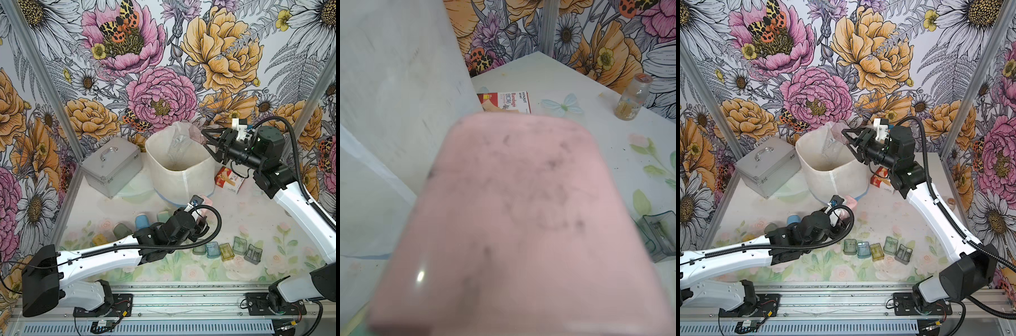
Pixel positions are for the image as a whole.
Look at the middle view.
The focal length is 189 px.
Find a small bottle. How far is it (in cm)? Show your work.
Position in the image: (632, 96)
Edges: (623, 91), (644, 102)
Apparent size = √((644 - 623)² + (102 - 91)²) = 24 px
Actual size ≈ 5.3 cm
Distance = focal length · actual size / apparent size = 189 · 5.3 / 24 = 41.7 cm
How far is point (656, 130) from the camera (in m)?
0.460
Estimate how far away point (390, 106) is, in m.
0.131
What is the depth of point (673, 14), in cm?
42.7
